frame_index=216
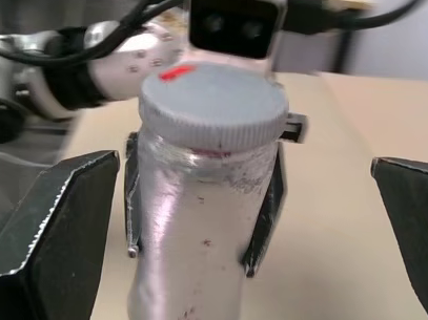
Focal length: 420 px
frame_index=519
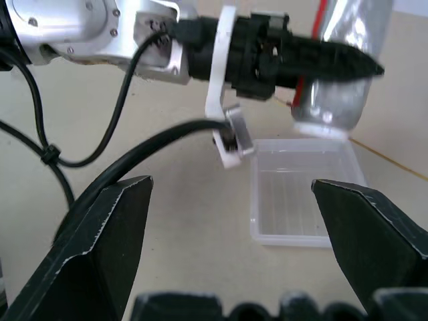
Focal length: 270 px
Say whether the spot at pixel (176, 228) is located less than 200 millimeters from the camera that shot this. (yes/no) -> No.
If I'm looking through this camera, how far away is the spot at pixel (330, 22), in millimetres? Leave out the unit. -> 164
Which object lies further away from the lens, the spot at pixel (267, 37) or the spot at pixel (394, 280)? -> spot at pixel (267, 37)
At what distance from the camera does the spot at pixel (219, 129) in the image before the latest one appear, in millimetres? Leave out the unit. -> 114
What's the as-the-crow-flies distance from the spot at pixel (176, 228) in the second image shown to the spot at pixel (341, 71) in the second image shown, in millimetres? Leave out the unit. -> 193
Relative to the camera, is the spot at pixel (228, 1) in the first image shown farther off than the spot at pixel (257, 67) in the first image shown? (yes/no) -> No.
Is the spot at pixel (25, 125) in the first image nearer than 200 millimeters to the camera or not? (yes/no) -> No.
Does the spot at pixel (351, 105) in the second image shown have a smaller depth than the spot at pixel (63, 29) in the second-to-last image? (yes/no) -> Yes.
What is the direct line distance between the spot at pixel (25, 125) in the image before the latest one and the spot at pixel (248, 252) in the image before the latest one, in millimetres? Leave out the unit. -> 248
